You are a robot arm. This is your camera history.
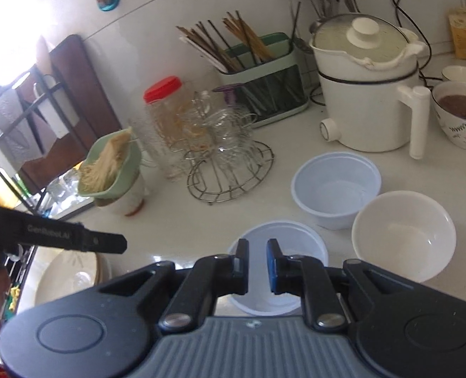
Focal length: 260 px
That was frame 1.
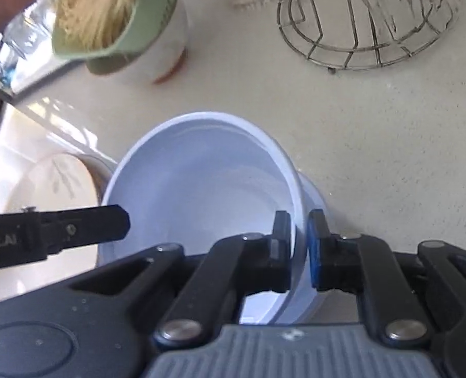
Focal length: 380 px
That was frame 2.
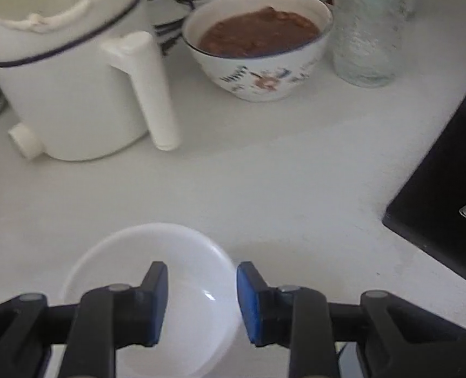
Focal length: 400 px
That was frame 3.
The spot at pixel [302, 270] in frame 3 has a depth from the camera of 11.2 inches.
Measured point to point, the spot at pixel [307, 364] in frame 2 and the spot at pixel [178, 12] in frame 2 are 13.1 inches apart.
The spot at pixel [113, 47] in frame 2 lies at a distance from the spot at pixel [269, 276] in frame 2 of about 9.7 inches.
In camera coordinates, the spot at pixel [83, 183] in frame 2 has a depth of 12.4 inches.
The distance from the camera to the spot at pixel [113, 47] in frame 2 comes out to 11.0 inches.
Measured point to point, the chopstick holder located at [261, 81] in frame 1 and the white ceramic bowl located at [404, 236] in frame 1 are 15.6 inches apart.
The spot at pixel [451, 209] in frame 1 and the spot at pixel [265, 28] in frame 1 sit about 20.7 inches from each other.
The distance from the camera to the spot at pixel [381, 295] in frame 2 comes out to 2.7 inches.
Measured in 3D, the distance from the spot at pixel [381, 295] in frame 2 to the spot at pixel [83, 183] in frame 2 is 11.5 inches.
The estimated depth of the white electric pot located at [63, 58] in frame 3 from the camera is 11.2 inches.
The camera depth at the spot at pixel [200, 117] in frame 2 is 6.7 inches.
